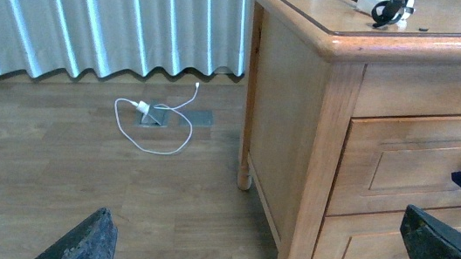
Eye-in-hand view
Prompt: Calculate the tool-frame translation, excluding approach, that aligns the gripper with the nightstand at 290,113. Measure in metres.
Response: Right: 0.090m, down: 0.126m.

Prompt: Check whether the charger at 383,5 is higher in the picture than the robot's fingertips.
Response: Yes.

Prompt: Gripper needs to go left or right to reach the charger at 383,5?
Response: Right.

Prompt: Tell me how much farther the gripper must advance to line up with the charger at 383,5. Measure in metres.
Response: 0.294m.

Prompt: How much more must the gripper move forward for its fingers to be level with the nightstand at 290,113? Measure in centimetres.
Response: 37.0cm.

